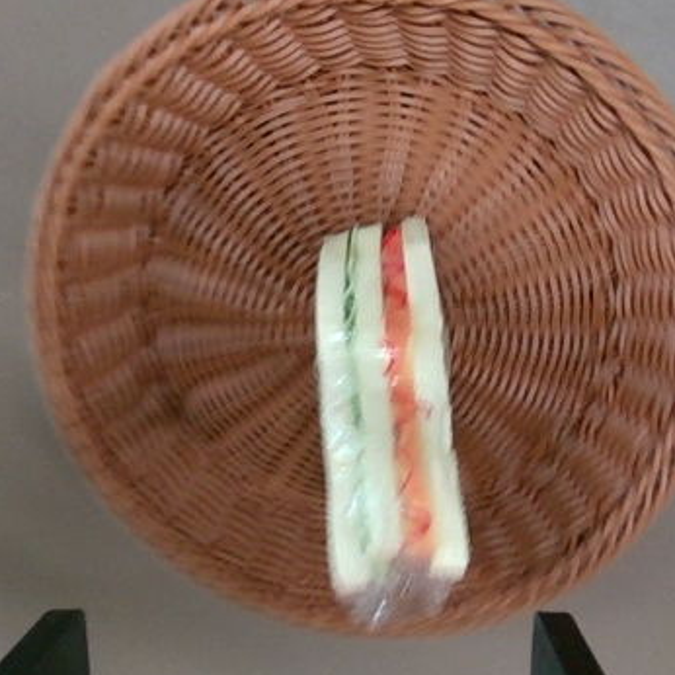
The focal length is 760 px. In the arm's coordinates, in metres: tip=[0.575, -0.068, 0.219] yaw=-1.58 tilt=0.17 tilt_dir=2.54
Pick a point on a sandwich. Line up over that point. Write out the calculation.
Sandwich: at (391, 426)
Going straight down, the gripper lands at: (369, 419)
Gap right in the picture ≈ 0.008 m
Gap up in the picture ≈ -0.002 m
Picture right, in the arm's axes = (cos(yaw), sin(yaw)) = (cos(-1.58), sin(-1.58)) = (-0.009, -1.000)
Picture up, in the arm's axes = (-sin(yaw), cos(yaw)) = (1.000, -0.009)
Move = gap right * picture right + gap up * picture up = 0.008 * (-0.009, -1.000) + (-0.002) * (1.000, -0.009) = (-0.002, -0.008) m
Goal = tip + move = (0.575, -0.068) + (-0.002, -0.008) = (0.573, -0.076) m
Distance to move = sqrt((-0.002)^2 + (-0.008)^2) = 0.008 m
Lined up before the move (within 0.02 m)? 0.008 < 0.02, so yes
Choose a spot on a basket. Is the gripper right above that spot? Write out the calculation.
Basket: at (135, 293)
Going straight down, the gripper lands at: (369, 419)
Gap right in the picture ≈ -0.116 m
Gap up in the picture ≈ 0.033 m
Picture right, in the arm's axes = (cos(yaw), sin(yaw)) = (cos(-1.58), sin(-1.58)) = (-0.009, -1.000)
Picture up, in the arm's axes = (-sin(yaw), cos(yaw)) = (1.000, -0.009)
Move = gap right * picture right + gap up * picture up = -0.116 * (-0.009, -1.000) + 0.033 * (1.000, -0.009) = (0.034, 0.116) m
Goal = tip + move = (0.575, -0.068) + (0.034, 0.116) = (0.609, 0.048) m
Distance to move = sqrt(0.034^2 + 0.116^2) = 0.121 m
Lined up (within 0.02 m)? 0.121 >= 0.02, so no
